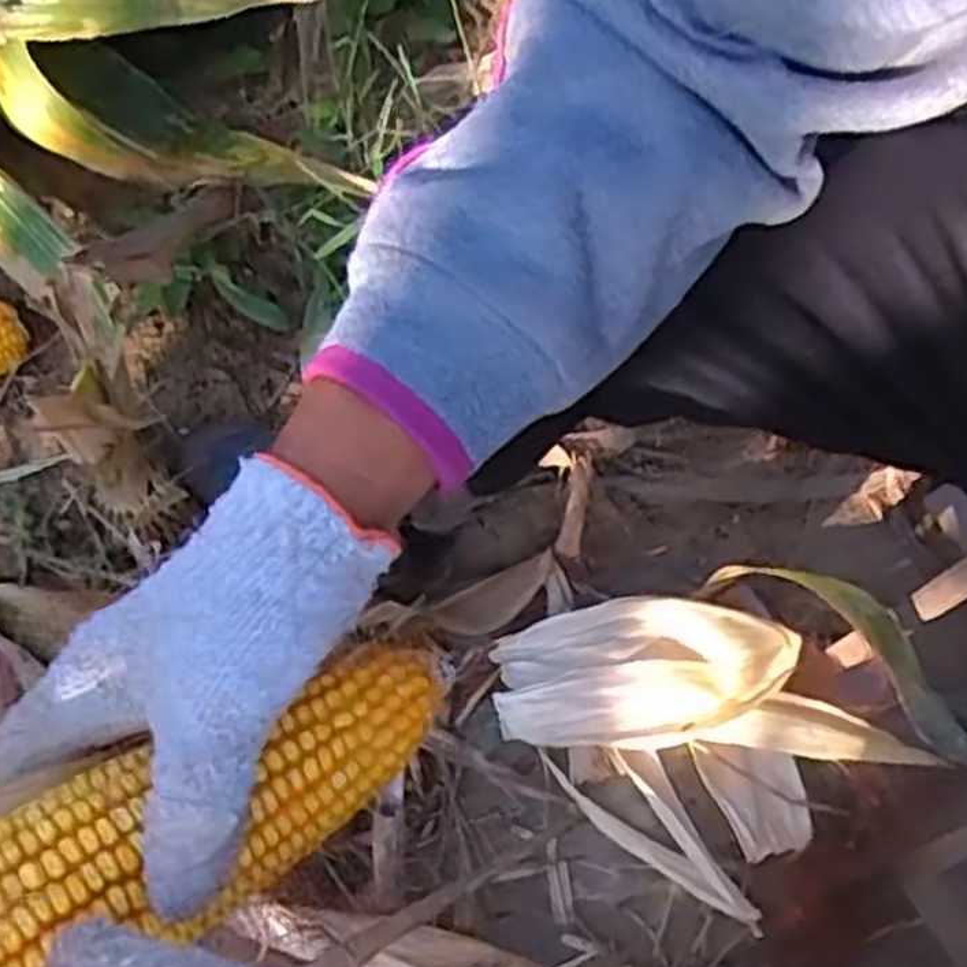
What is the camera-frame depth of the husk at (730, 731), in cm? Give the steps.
Edges: (492, 651), (940, 763)
Real size across the view ≈ 32.1 cm
Size in the image = √((940 − 492)² + (763 − 651)²) = 462 px
Focal length ≈ 1020 px
Depth = focal length × real size ÷ size in the image = 1020 × 32.1 ÷ 462 = 70.9 cm
